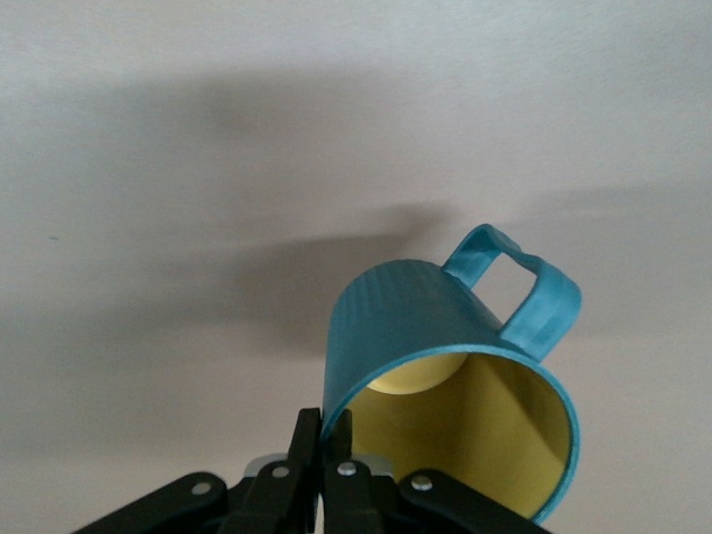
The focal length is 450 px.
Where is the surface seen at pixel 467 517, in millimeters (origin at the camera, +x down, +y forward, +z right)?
(54, 96, 24)

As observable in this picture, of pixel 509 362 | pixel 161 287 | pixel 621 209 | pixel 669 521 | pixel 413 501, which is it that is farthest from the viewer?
pixel 669 521

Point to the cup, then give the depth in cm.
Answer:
(452,374), 20.6 cm

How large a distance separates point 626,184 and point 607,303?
0.076 metres

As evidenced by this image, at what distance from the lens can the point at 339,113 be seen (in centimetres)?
23.8

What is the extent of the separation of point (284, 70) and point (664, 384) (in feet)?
1.040

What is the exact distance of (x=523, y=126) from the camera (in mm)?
239

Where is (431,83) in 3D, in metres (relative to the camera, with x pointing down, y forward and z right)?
(-0.094, 0.231, 0.039)

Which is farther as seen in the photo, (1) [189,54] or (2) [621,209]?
(2) [621,209]

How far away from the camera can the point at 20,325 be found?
299 mm

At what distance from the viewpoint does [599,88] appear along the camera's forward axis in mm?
230

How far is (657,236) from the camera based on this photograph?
262mm

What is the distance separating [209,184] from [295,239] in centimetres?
5.8

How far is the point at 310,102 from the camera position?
0.236 metres

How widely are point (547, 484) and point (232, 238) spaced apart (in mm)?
205

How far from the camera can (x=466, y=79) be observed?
230 millimetres

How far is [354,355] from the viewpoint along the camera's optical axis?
0.442 ft

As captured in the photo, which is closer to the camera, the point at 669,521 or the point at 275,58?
the point at 275,58
